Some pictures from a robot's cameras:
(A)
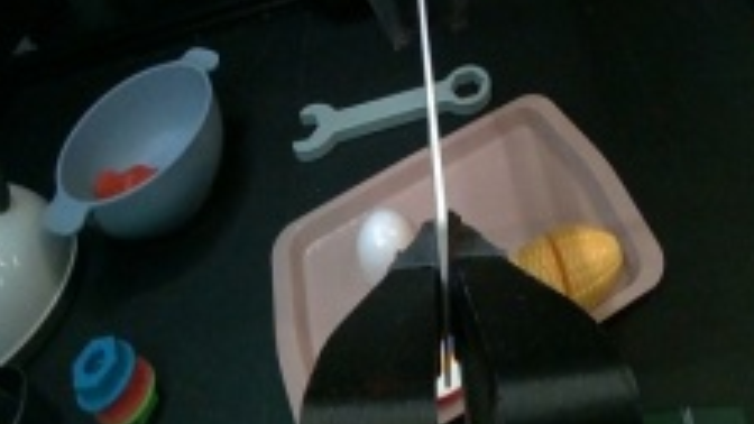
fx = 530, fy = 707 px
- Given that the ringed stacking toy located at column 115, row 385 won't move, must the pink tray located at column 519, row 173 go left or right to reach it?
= left
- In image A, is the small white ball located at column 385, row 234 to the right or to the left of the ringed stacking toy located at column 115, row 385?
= right
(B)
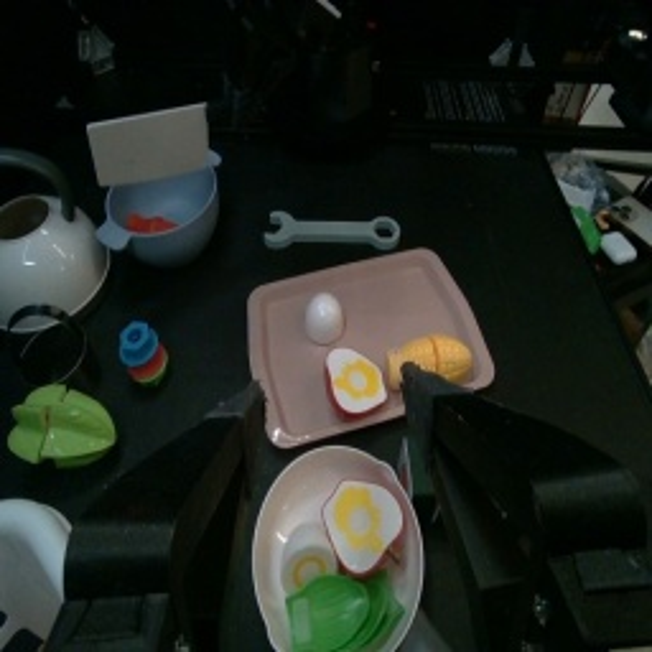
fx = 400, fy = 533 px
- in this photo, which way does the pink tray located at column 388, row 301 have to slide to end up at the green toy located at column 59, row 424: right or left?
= left
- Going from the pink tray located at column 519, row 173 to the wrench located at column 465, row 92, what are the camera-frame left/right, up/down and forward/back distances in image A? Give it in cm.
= left 3.5, up 5.0, forward 6.0
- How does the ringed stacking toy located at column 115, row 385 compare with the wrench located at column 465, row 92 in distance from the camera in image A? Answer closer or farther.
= closer
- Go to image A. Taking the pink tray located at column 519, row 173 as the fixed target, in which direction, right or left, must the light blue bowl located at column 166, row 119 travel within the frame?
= right
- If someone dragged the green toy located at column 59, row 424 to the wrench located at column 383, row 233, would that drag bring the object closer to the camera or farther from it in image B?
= farther
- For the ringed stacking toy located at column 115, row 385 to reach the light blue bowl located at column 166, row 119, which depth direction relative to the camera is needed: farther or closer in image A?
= farther
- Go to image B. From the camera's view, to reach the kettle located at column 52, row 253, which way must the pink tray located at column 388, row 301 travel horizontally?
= left
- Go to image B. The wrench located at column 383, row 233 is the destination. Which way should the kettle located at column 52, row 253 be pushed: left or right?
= right
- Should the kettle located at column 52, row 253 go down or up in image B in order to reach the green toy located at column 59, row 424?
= down
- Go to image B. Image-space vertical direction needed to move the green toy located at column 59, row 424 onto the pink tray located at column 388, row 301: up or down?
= up
